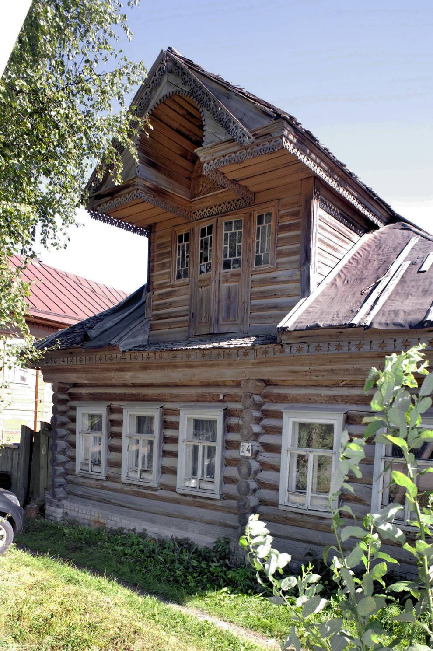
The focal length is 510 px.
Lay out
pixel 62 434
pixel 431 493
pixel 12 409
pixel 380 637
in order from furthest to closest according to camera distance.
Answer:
pixel 12 409, pixel 62 434, pixel 380 637, pixel 431 493

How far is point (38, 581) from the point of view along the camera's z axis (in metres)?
7.17

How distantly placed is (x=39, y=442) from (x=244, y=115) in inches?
387

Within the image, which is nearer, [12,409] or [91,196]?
[91,196]

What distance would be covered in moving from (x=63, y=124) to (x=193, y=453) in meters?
6.29

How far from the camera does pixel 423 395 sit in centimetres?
167

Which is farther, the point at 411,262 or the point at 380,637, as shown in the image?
the point at 411,262

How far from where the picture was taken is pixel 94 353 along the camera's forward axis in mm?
11219

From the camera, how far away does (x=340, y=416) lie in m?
7.80

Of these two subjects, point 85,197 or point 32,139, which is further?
point 85,197

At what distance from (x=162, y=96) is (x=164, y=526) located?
828 cm

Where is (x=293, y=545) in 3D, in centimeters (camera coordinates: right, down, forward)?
(122, 349, 811)

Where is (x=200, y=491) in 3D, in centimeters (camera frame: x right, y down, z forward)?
(-30, 307, 947)

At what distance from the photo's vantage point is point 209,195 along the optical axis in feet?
34.3

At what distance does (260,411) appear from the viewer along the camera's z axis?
28.8 ft

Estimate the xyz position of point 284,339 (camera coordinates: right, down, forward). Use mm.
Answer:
(1066, 215, 7965)

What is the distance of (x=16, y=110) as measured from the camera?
7832mm

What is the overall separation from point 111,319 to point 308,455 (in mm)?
6077

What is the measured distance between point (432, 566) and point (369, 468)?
599 cm

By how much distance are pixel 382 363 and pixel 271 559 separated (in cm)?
598

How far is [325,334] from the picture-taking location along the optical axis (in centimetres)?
757

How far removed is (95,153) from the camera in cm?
922

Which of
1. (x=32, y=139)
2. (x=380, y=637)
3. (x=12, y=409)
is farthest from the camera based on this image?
(x=12, y=409)
